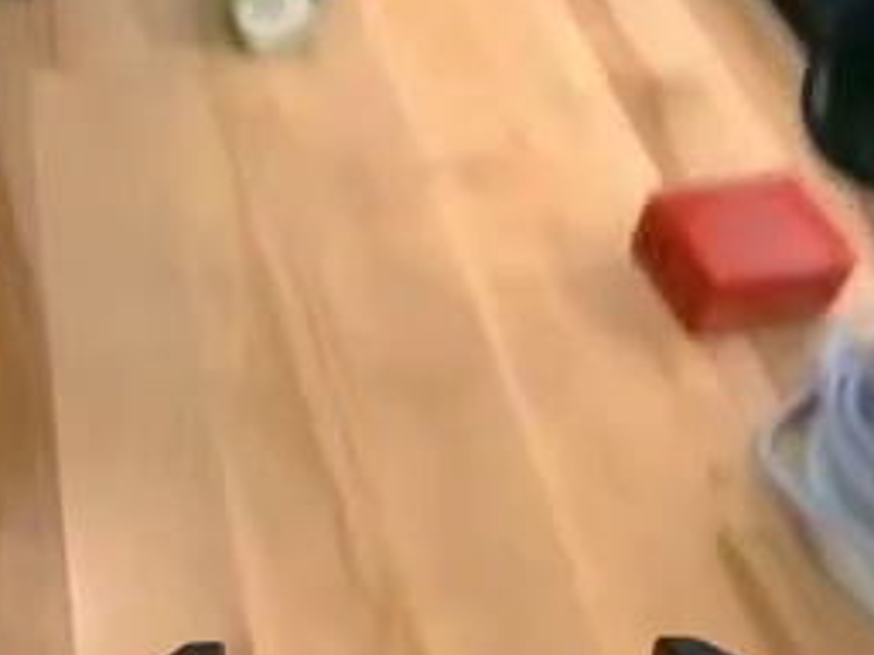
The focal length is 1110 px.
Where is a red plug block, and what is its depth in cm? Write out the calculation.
Position in the image: (739, 250)
Endpoints: (641, 266), (844, 241)
Span in pixels = sqrt((844 - 641)**2 + (266 - 241)**2) = 205 px
Real span ~ 6.4 cm
Distance from the camera = focal length * real span / span in pixels = 1110 * 6.4 / 205 = 34.7 cm
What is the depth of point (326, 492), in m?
0.30
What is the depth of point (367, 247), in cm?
36.3
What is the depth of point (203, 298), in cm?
34.1
